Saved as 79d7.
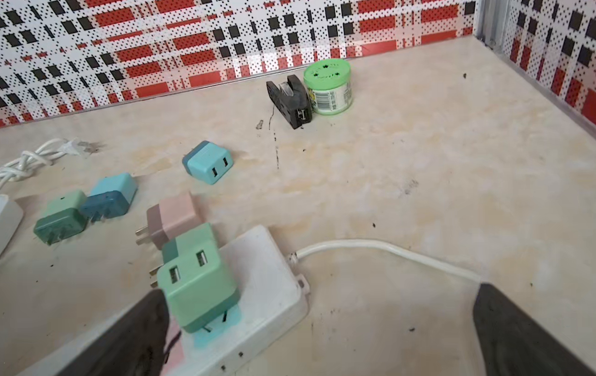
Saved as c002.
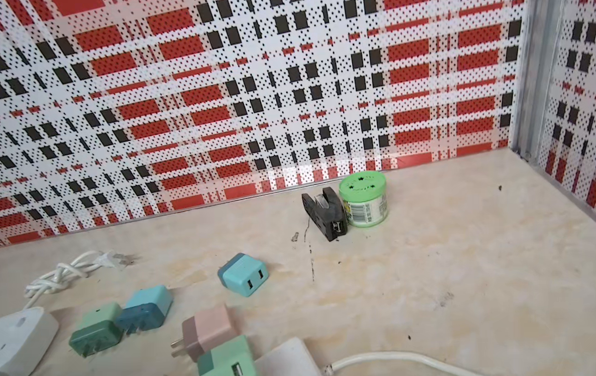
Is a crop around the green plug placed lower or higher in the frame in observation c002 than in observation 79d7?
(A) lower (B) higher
(A)
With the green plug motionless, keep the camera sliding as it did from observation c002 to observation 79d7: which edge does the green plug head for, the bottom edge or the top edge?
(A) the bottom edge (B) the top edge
(B)
